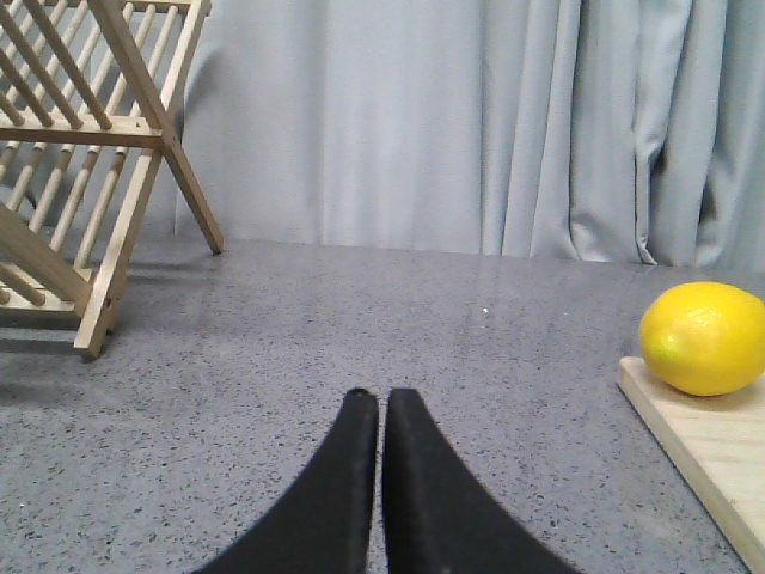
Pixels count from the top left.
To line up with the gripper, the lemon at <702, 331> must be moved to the left in this image.
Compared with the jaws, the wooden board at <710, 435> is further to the right in the image.
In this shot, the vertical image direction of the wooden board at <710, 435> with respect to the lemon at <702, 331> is down.
